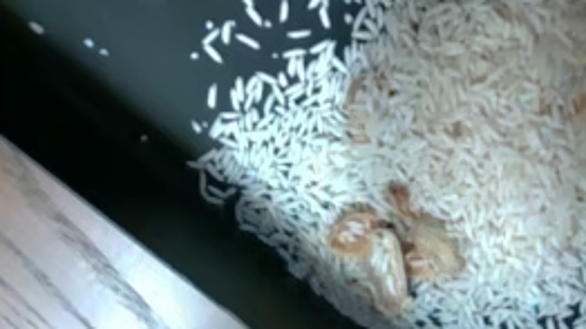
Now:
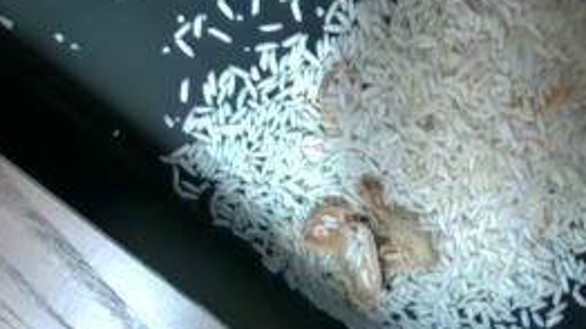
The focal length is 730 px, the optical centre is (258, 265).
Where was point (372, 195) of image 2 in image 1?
[398, 202]
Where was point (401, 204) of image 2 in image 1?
[427, 211]
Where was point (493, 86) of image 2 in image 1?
[521, 93]
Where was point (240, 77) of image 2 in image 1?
[267, 83]
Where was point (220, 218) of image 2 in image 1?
[246, 223]
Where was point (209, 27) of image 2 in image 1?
[237, 34]
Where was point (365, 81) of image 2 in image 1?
[393, 88]
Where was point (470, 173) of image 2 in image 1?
[498, 180]
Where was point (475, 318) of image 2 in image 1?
[500, 326]
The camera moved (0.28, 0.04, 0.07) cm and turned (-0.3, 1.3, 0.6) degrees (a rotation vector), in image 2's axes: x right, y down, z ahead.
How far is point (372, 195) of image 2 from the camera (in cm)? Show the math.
In image 1: (398, 202)
Lens distortion: small
Without the rotation = (398, 202) rotated by (0.3, -1.3, -0.6) degrees = (380, 197)
Parallax in x = 380 − 372 = 8 px, too small to triangulate
Depth ≈ 21.7 cm
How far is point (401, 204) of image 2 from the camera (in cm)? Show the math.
In image 1: (427, 211)
Lens distortion: small
Without the rotation = (427, 211) rotated by (0.3, -1.3, -0.6) degrees = (409, 206)
Parallax in x = 409 − 401 = 8 px, too small to triangulate
Depth ≈ 21.7 cm
